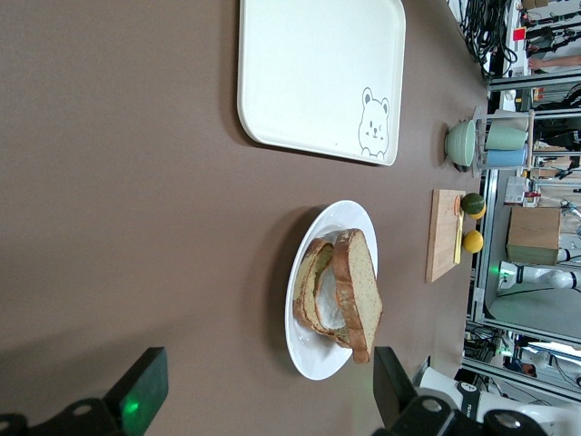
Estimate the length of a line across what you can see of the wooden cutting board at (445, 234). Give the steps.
Physical size ≈ 23.4 cm
Opposite edges: (442, 275), (449, 189)
Size in pixels = √((449 − 442)² + (275 − 189)²) = 86 px
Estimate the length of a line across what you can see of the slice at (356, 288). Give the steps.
Physical size ≈ 14.8 cm
Opposite edges: (343, 231), (371, 352)
Size in pixels = √((371 − 343)² + (352 − 231)²) = 124 px
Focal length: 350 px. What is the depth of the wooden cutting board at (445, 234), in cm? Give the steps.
Distance from the camera = focal length × physical size ÷ size in pixels = 350 × 23.4 ÷ 86 = 95.2 cm
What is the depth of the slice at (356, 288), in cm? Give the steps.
Distance from the camera = focal length × physical size ÷ size in pixels = 350 × 14.8 ÷ 124 = 41.8 cm
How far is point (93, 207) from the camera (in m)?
0.223
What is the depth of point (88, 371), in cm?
23.0
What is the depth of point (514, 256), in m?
2.628
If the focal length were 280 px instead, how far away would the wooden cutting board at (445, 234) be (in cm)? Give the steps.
Distance from the camera = focal length × physical size ÷ size in pixels = 280 × 23.4 ÷ 86 = 76.2 cm
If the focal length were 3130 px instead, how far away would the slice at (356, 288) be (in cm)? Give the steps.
Distance from the camera = focal length × physical size ÷ size in pixels = 3130 × 14.8 ÷ 124 = 373.6 cm
